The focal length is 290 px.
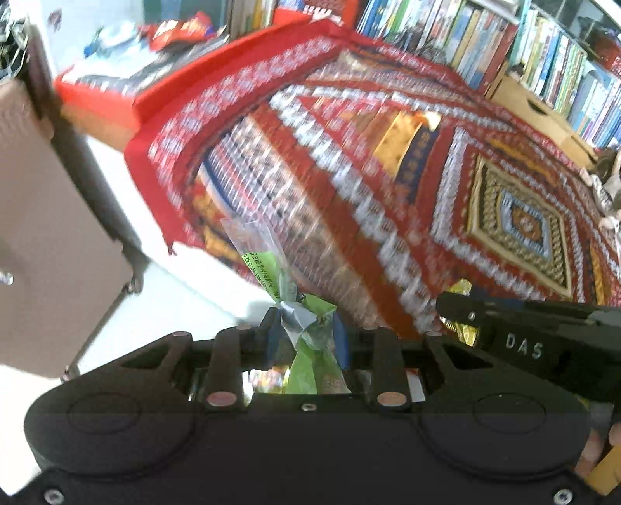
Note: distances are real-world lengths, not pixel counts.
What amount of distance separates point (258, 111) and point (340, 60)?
23.4 centimetres

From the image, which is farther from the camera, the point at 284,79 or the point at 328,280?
the point at 284,79

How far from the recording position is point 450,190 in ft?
1.107

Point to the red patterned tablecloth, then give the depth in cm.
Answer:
(388, 194), 31.5 cm

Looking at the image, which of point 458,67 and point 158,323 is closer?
point 458,67

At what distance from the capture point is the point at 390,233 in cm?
28.9

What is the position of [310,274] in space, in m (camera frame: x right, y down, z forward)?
(0.002, 0.033, 0.330)

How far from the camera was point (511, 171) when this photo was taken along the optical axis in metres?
0.409

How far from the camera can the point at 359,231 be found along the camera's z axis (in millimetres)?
285

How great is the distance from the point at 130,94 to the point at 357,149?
1.004ft

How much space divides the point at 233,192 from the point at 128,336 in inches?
30.30

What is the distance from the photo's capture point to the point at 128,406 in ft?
0.161

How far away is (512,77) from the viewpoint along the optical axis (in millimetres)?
491

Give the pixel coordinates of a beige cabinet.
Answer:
[46, 233]

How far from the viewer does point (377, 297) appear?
0.299 metres

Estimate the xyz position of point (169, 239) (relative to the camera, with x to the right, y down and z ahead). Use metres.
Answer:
(-0.232, -0.010, 0.446)

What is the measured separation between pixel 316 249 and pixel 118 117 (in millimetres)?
320

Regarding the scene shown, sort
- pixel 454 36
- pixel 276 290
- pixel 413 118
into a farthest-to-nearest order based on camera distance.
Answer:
pixel 454 36
pixel 413 118
pixel 276 290

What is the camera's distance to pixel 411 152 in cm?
36.2
